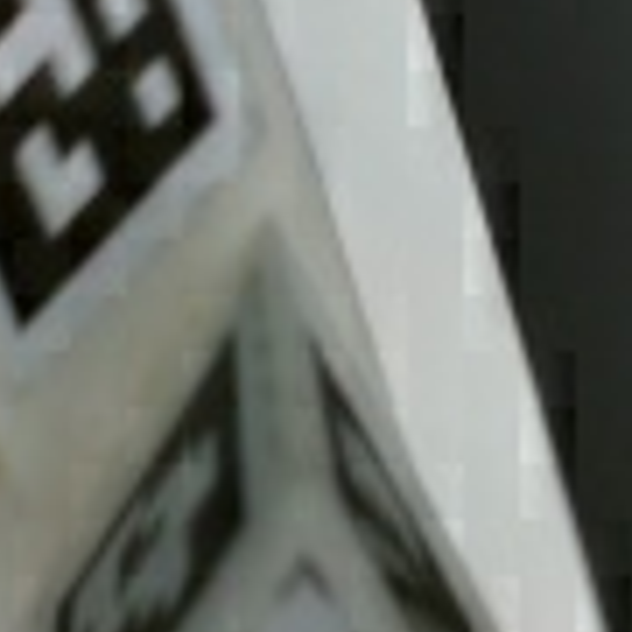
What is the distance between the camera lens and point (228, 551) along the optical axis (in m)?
0.068

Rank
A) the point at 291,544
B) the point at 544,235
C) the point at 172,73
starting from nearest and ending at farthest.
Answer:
1. the point at 291,544
2. the point at 172,73
3. the point at 544,235

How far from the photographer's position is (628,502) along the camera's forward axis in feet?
0.724

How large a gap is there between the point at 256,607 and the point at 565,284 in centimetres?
15.2

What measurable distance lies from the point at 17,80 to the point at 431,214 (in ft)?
0.302

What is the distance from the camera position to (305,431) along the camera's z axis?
0.229 ft

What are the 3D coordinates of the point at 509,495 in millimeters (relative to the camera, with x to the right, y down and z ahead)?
(31, 16, 183)

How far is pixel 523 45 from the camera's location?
19.9cm

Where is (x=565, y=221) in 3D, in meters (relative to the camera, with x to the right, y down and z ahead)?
(0.046, -0.010, 0.207)

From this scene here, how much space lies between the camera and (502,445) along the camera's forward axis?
0.180 meters

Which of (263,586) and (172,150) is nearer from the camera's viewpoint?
(263,586)

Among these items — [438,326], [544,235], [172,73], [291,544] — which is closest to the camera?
[291,544]

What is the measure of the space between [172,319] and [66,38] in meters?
0.016

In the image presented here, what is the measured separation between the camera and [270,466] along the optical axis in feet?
0.217

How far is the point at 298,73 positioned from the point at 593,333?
0.254 feet

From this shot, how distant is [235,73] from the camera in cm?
9.1

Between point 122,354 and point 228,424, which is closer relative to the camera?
point 228,424

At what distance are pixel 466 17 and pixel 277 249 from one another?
0.109m

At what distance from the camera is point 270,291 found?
89mm

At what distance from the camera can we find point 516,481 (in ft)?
0.598

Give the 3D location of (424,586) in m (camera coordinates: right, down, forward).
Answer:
(0.008, 0.011, 0.079)

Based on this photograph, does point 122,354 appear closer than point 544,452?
Yes

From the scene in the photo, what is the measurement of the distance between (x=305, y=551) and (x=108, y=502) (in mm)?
33
